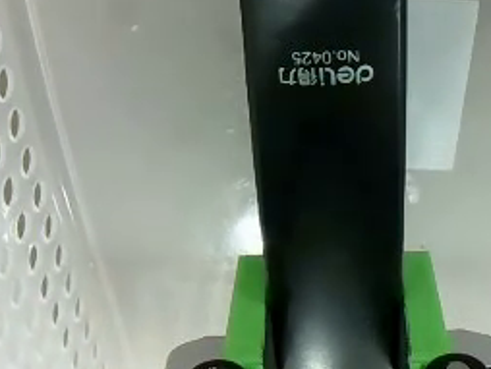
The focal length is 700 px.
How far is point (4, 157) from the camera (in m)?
0.159
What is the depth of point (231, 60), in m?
0.162
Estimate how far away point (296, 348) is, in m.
0.132
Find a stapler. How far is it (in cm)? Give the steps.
Position in the image: (323, 165)
Edges: (256, 174), (405, 170)
Size in pixels = √((405 − 256)² + (174 − 170)²) = 149 px
Real size ≈ 2.5 cm
Distance = focal length × real size ÷ size in pixels = 700 × 2.5 ÷ 149 = 11.7 cm
